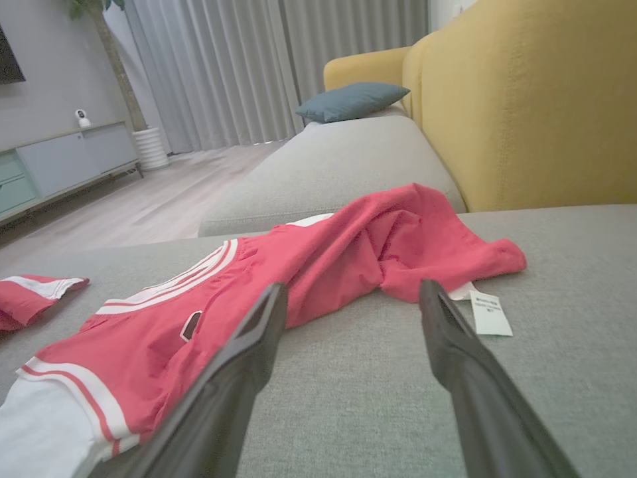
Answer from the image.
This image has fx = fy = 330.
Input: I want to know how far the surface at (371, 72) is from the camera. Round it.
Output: roughly 264 cm
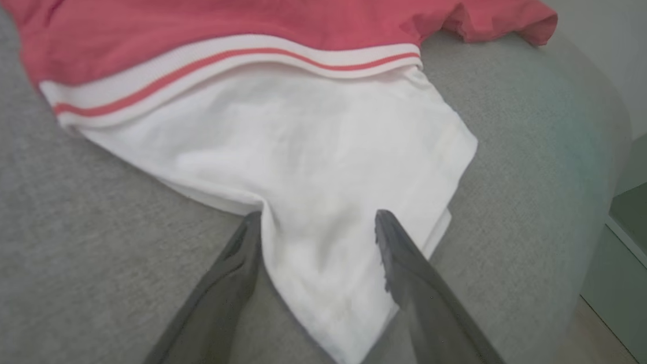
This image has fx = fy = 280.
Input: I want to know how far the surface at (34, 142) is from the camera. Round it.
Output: roughly 8 cm
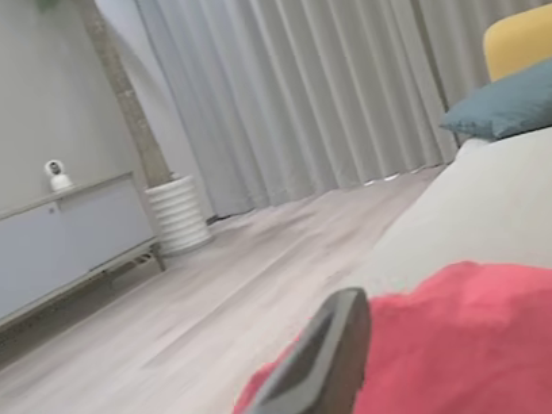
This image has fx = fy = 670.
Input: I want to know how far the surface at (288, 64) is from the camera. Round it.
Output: roughly 415 cm
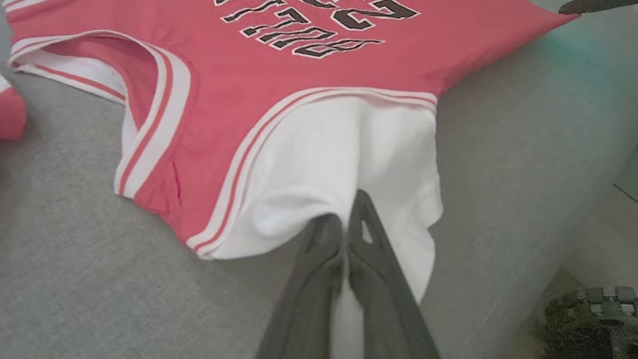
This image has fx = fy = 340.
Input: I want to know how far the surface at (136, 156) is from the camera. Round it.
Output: roughly 19 cm
